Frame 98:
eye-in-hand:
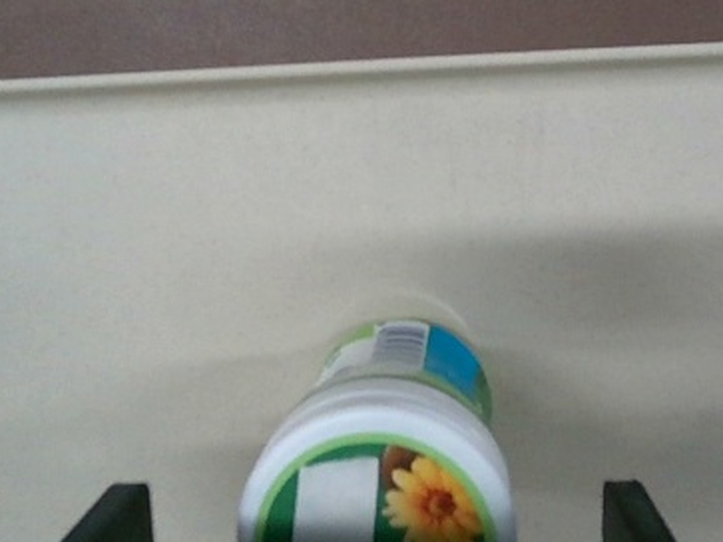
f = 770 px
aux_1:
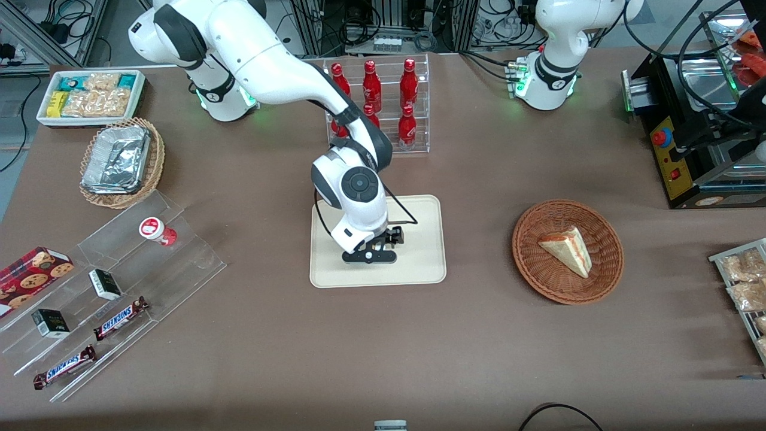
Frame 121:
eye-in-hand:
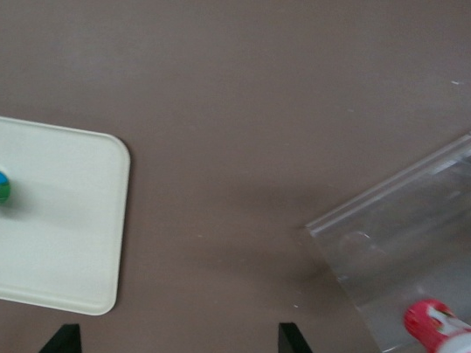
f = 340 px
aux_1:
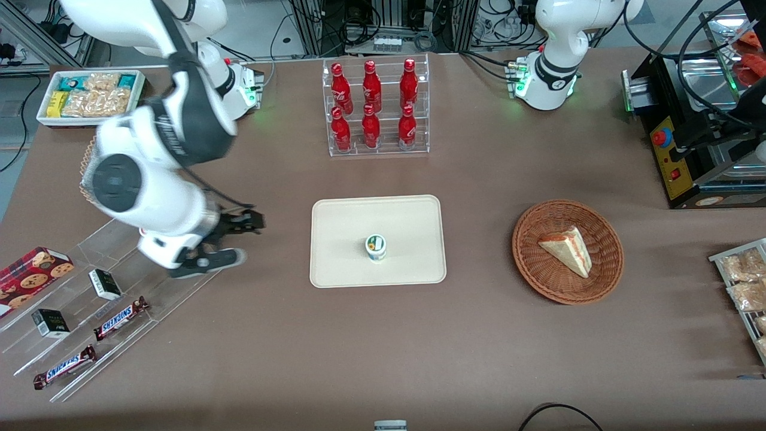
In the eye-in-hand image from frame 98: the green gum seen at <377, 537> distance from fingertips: 1.2 centimeters
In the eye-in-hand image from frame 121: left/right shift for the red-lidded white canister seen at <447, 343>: 23.8 centimeters right
